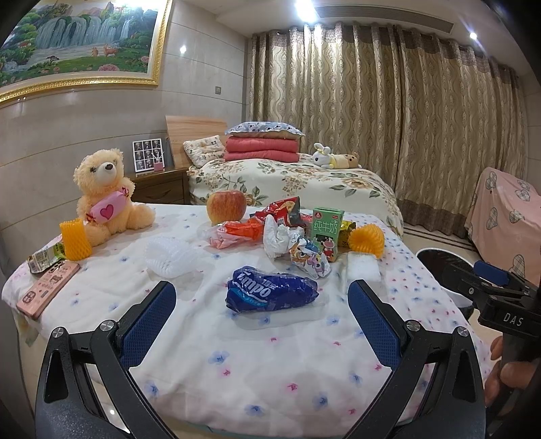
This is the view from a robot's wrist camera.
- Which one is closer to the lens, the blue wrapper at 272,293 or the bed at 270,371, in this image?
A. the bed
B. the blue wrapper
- A
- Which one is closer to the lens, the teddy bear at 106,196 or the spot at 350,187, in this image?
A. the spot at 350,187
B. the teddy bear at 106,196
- B
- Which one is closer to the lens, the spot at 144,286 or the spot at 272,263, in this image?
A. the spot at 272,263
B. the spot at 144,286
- B
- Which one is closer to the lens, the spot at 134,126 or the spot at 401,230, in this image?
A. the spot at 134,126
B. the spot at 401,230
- B
